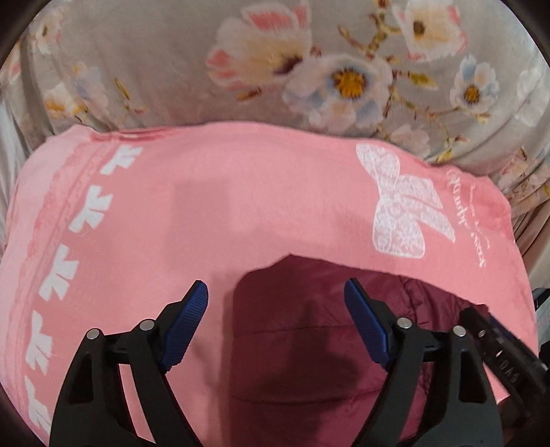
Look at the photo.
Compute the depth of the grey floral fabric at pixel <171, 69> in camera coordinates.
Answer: That's 275 millimeters.
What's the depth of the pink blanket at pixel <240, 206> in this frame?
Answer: Around 318 millimeters.
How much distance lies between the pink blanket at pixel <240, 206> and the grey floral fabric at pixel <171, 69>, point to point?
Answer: Around 293 millimeters.
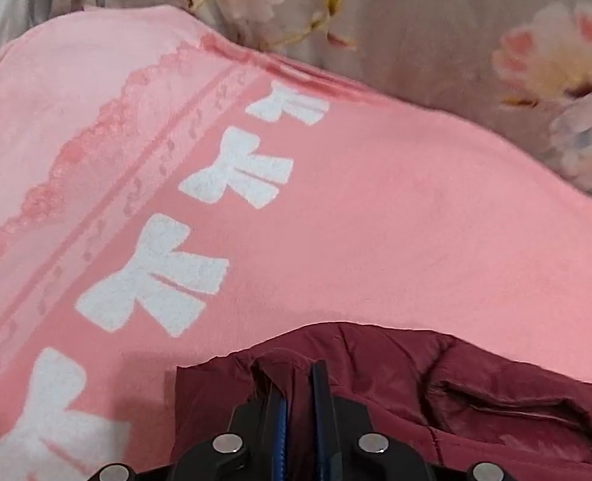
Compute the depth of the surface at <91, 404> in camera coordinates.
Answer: That's 190 millimeters.
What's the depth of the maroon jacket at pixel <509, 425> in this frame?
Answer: Around 196 millimeters.
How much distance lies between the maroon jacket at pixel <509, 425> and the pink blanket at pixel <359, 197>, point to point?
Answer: Around 260 millimeters.
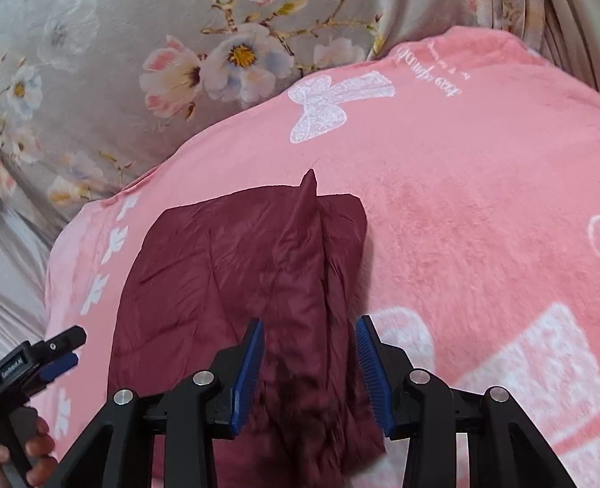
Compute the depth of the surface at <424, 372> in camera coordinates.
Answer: That's 72 millimeters.
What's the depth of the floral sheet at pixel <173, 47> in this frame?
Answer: Around 449 millimeters.
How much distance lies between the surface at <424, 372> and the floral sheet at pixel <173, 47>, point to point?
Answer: Around 687 millimeters.
